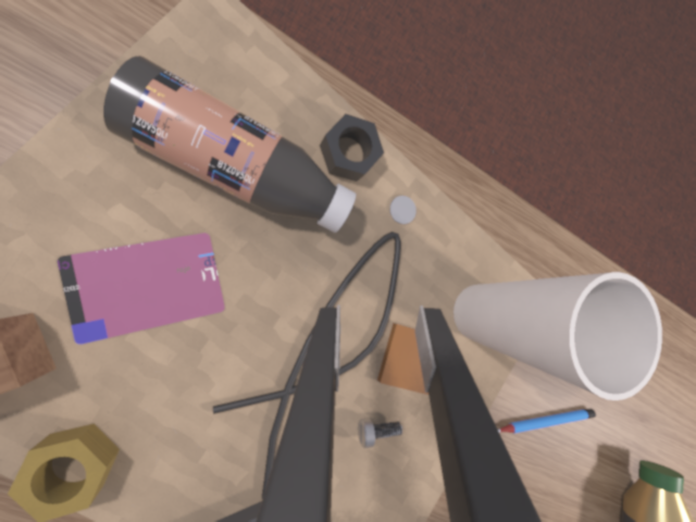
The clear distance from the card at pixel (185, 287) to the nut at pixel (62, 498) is 48 mm.
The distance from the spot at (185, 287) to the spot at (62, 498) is 128 mm.
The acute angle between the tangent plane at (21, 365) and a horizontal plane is 90 deg.
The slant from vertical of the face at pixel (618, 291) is 5 deg.
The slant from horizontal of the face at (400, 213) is 0 deg.
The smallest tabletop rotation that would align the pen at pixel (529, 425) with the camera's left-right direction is 1 deg.
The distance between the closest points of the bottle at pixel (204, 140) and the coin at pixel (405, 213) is 40 mm.
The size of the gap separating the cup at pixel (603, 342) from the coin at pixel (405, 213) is 73 mm.
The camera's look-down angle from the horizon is 73 deg.
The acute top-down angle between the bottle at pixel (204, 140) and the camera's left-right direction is 25 deg.
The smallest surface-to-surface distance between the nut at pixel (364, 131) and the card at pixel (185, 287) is 95 mm.
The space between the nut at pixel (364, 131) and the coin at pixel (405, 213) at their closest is 31 mm.
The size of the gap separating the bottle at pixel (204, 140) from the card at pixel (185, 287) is 32 mm.
